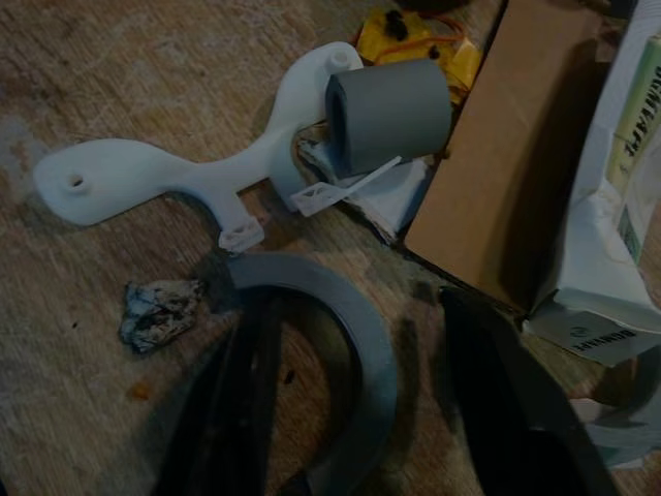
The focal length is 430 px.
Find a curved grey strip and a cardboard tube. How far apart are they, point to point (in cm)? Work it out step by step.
Curved grey strip: at (354, 452), depth ~ 10.2 cm
Cardboard tube: at (388, 111), depth ~ 11.2 cm
Offset across the image ~ 8.5 cm
Depth offset = 11.2 - 10.2 = 1.0 cm
Total distance = sqrt(offset across the image**2 + depth offset**2) = sqrt(8.5**2 + 1.0**2) = 8.6 cm
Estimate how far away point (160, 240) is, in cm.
11.9
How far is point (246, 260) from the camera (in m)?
0.112
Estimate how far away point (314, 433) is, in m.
0.109
